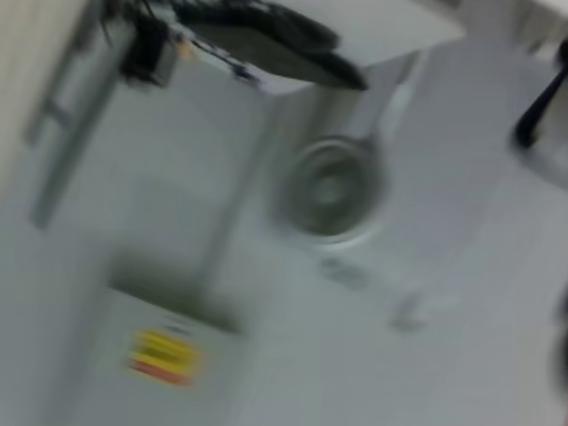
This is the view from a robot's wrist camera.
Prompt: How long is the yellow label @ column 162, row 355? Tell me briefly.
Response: It's 0.31 m long.

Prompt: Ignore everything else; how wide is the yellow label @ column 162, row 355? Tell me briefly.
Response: 0.21 m or so.

